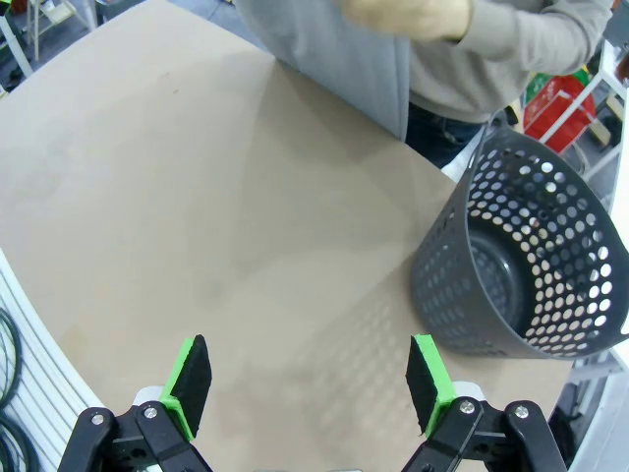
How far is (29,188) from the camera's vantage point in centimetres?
45.4

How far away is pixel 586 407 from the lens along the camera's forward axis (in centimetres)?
130.9

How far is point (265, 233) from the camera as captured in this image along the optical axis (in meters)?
0.474

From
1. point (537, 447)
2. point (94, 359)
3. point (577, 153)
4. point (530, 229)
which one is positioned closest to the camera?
point (537, 447)

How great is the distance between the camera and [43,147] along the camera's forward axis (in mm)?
485

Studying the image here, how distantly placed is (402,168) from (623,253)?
35.0cm

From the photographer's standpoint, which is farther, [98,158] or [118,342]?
[98,158]

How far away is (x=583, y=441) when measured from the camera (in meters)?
1.195

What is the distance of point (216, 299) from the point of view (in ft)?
1.421

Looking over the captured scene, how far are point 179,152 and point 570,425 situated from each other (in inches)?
76.90

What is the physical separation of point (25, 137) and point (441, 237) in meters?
0.716

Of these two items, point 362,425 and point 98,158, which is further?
point 98,158

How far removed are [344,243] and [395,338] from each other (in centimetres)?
14.4

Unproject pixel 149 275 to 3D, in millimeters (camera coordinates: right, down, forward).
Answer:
(-216, 39, 433)

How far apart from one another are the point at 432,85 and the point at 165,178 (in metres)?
0.446

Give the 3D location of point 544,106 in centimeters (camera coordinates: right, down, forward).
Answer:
(131.8, -79.9, 163.5)

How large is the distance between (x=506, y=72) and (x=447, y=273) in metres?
0.370

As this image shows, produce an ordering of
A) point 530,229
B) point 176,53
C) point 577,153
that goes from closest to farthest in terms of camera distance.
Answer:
point 530,229 < point 176,53 < point 577,153

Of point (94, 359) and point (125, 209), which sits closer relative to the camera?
point (94, 359)

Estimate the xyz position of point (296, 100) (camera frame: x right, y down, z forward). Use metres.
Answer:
(-0.031, -0.246, 0.570)

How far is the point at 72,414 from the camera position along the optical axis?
1.477 feet

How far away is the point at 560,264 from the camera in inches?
15.74

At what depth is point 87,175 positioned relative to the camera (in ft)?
1.558
